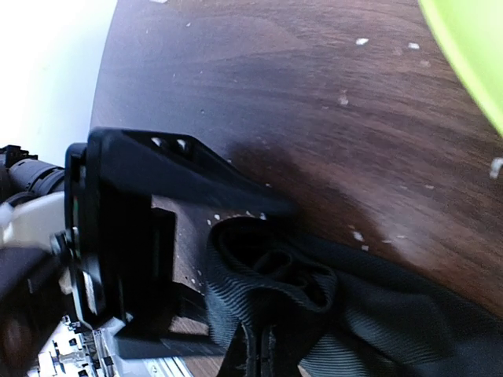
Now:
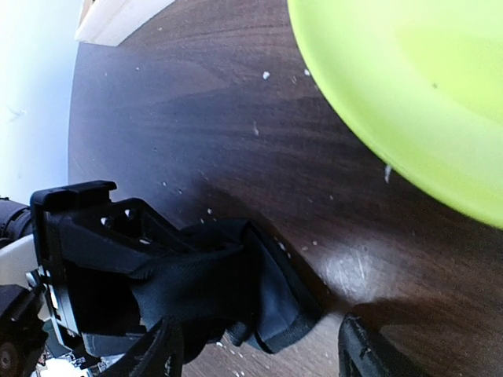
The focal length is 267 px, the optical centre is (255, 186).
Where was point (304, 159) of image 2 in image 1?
[403, 140]
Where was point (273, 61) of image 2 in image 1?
[373, 28]
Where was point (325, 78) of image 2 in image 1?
[458, 52]
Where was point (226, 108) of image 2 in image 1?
[306, 72]
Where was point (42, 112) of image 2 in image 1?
[71, 70]
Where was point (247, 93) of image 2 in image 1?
[336, 57]
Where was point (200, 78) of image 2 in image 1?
[273, 37]
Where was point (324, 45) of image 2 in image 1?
[452, 17]
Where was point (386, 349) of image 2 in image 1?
on the gripper
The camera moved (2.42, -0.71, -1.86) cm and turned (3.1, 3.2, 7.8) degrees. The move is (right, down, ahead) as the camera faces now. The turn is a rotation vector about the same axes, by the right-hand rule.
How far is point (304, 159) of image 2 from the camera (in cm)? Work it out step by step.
Same point in image 1: (403, 140)
Lens distortion: too large to triangulate
Estimated depth: about 10.2 cm
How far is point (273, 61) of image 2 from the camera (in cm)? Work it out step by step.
Same point in image 1: (373, 28)
Lens distortion: too large to triangulate
Estimated depth: about 10.8 cm
